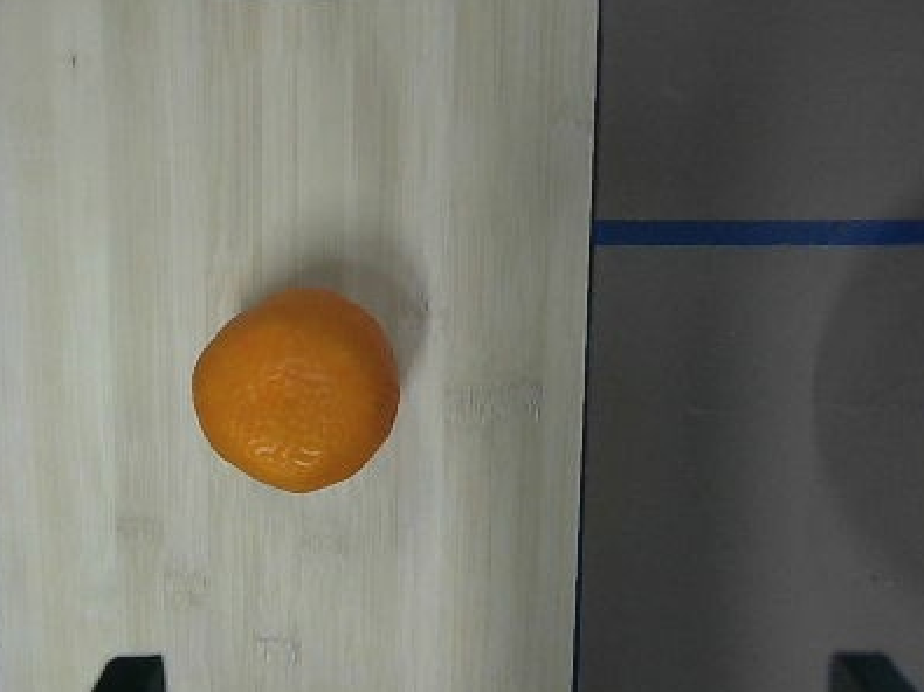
Operator: Compared with panning left, does panning the camera right carry more or less chance of the board near 188,153 blocking the middle of the view?
1: less
2: more
Robot: 1: less
Operator: To push the orange near 295,379 off the nearer of the photo's left and right edges, which side of it do I poke, left or right?
1: left
2: right
Robot: 2: right
